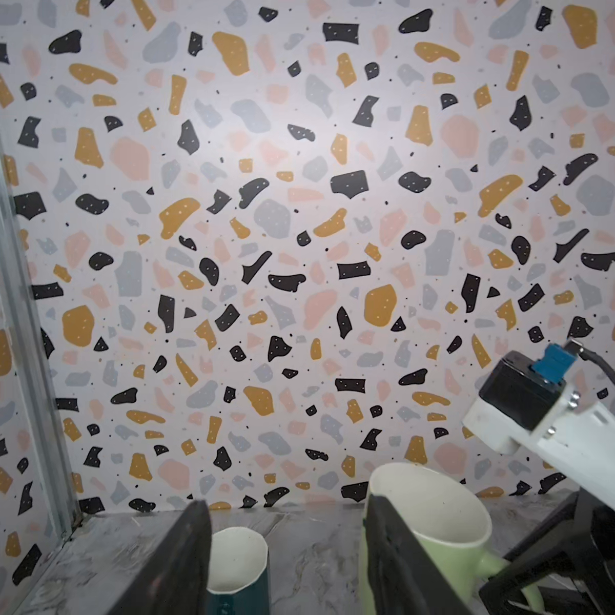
<question>how far is the light green mug at (444, 513) off the gripper centerline, left or right (metres)?</question>
<answer>right: 0.124 meters</answer>
<question>How much lateral travel brings the tool tip in line with the dark teal mug at (239, 594) (metres)?</question>
<answer>left: 0.048 meters</answer>
<question>In the gripper frame, what is the left/right and up/down move toward the green handle at (491, 565) (metres)?</question>
<answer>right: 0.129 meters, then down: 0.136 meters</answer>
<question>need the TCP aimed at the dark teal mug at (239, 594), camera frame up or down?</question>
<answer>down</answer>
<question>what depth is the green handle at (491, 565) at
In metres, please.</question>
<answer>approximately 0.217 meters</answer>
<question>How much reach is still needed along the approach axis to get level with the dark teal mug at (239, 594) (metres)?</question>
<answer>approximately 0.135 meters</answer>
